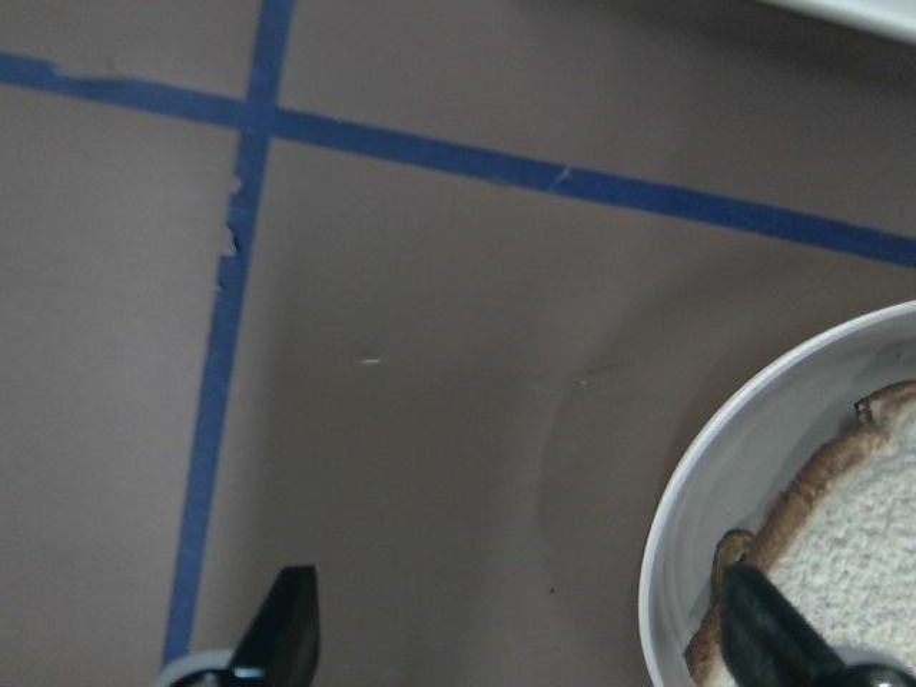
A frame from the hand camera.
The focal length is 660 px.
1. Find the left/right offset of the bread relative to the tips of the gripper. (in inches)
4.5 in to the right.
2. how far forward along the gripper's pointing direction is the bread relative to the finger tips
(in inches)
2.5 in.
